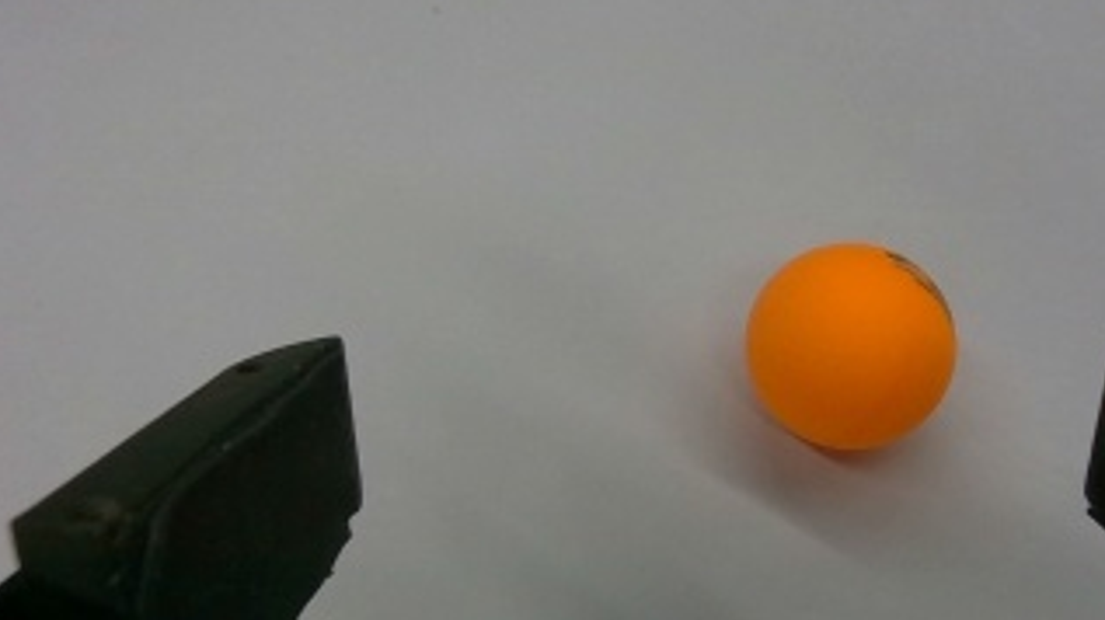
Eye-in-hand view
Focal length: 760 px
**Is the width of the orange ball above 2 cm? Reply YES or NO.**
YES

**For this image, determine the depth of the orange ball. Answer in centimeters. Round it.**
13

